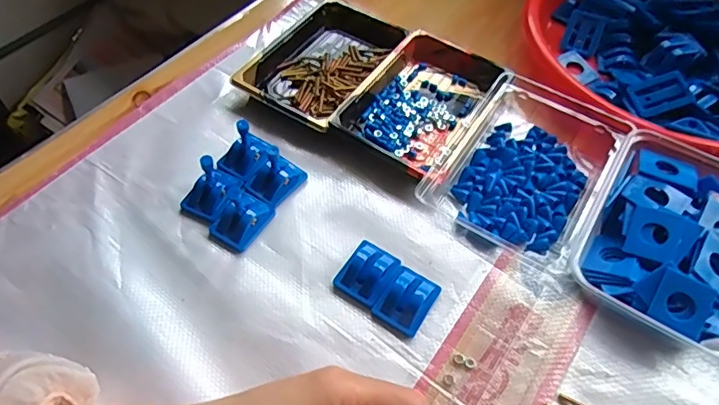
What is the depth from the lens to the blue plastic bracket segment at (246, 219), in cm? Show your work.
Opposite edges: (257, 198), (223, 246)
True span parallel to the image plane ≈ 4.6 cm
Apparent span = √((257 − 223)² + (246 − 198)²) = 59 px
Focal length ≈ 530 px
Distance = focal length × true span / apparent span = 530 × 4.6 / 59 = 41.3 cm
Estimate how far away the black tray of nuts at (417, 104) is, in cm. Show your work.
Opposite edges: (453, 44), (380, 153)
True span parallel to the image plane ≈ 11.8 cm
Apparent span = √((453 − 380)² + (153 − 44)²) = 131 px
Distance = focal length × true span / apparent span = 530 × 11.8 / 131 = 47.7 cm
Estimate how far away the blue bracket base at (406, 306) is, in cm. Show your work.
Opposite edges: (422, 275), (389, 327)
True span parallel to the image plane ≈ 4.3 cm
Apparent span = √((422 − 389)² + (327 − 275)²) = 62 px
Distance = focal length × true span / apparent span = 530 × 4.3 / 62 = 36.8 cm
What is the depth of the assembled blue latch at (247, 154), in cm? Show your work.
Opposite edges: (245, 119), (220, 170)
True span parallel to the image plane ≈ 4.6 cm
Apparent span = √((245 − 220)² + (170 − 119)²) = 57 px
Distance = focal length × true span / apparent span = 530 × 4.6 / 57 = 42.8 cm
